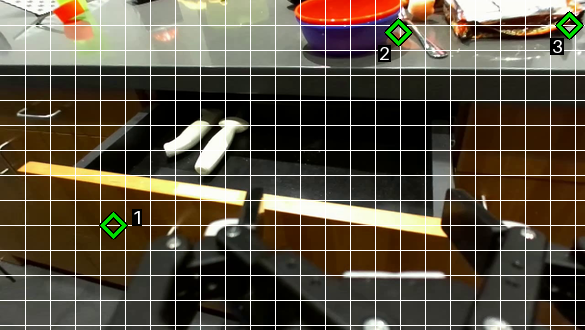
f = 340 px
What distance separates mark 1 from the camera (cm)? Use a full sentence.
Seen from the camera, mark 1 lies at a depth of 41.0 cm.
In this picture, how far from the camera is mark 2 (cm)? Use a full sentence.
The depth at mark 2 is 47.8 cm.
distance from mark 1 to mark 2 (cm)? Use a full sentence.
Measured in 3D, the distance from mark 1 to mark 2 is 45.9 cm.
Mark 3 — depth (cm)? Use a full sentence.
Along the camera's viewing axis, mark 3 is 39.7 cm out.
